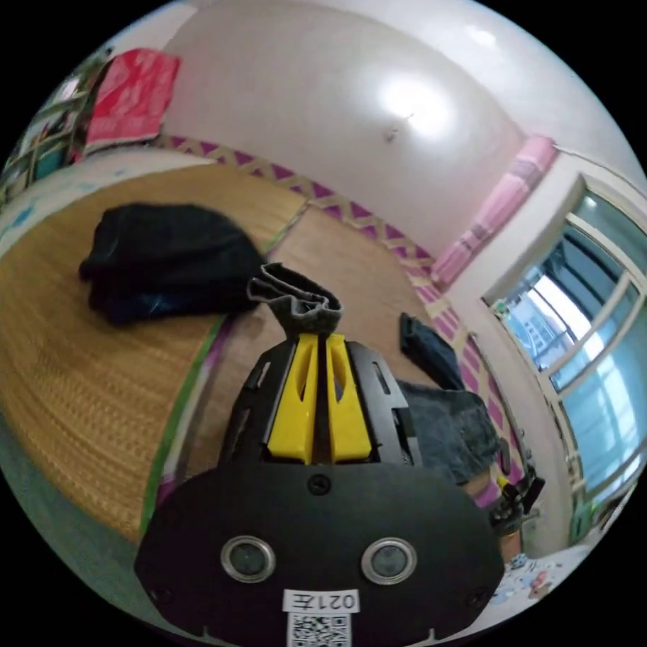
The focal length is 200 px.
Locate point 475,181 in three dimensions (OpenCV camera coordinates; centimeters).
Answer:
(134.7, -129.5, 120.5)

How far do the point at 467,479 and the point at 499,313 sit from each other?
4.600 feet

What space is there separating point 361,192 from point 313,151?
0.533 meters

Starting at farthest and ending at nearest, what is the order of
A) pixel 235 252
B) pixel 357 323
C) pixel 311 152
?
1. pixel 311 152
2. pixel 357 323
3. pixel 235 252

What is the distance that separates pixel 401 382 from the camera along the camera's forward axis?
0.481m

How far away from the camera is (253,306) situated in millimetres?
410

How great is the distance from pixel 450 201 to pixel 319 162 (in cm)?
118.5

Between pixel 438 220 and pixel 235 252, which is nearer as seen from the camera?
pixel 235 252

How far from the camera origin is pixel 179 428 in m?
0.210

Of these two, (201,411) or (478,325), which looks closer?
(201,411)

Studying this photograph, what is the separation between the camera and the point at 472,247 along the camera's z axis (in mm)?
1412

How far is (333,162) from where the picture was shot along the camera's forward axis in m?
1.337

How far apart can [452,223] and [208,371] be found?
2.125m

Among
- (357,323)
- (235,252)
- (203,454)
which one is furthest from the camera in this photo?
(357,323)

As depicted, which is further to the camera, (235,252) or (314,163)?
(314,163)

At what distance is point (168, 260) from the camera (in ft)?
0.826

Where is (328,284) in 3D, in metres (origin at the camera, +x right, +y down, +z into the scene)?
(0.015, -0.129, 0.660)

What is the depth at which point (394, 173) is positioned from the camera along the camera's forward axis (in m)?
1.340

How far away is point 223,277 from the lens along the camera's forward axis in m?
0.316

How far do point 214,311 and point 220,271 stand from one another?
0.081 meters

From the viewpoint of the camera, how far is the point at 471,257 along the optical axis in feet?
4.828

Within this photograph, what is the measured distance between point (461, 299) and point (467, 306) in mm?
102

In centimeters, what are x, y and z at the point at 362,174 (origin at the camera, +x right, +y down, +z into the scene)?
(31.2, -123.9, 138.3)
